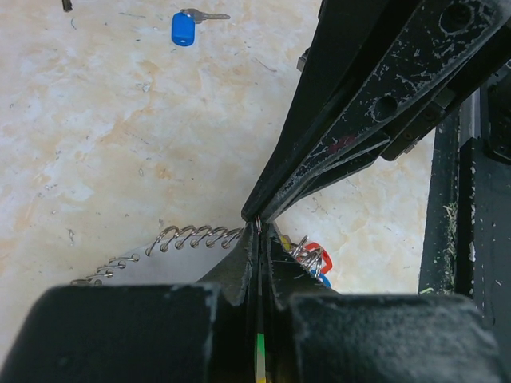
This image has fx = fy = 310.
Q: Check whether the key near (200,16) lies right of the TCP.
A. Yes B. No
A: B
Q: Is the blue tag rightward of where the gripper currently is?
A. No B. Yes
A: A
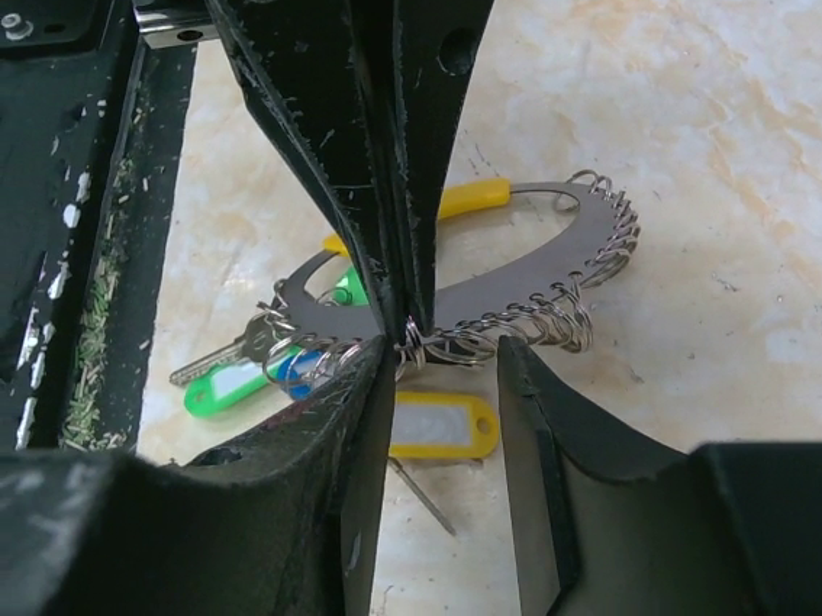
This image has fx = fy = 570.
Q: Check whether the key near (252,347) lies right of the TCP.
A. No B. Yes
A: A
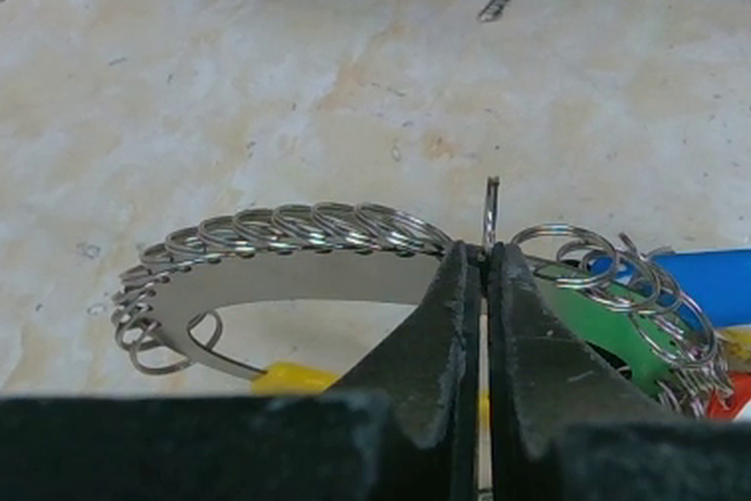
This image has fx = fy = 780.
Q: Check whether the blue-capped key lies right of the TCP.
A. No B. Yes
A: B
